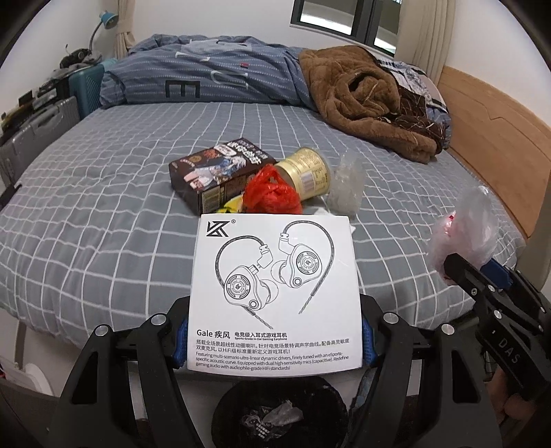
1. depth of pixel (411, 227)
0.345 meters.
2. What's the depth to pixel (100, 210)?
0.251 meters.
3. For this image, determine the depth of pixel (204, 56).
0.649 meters.
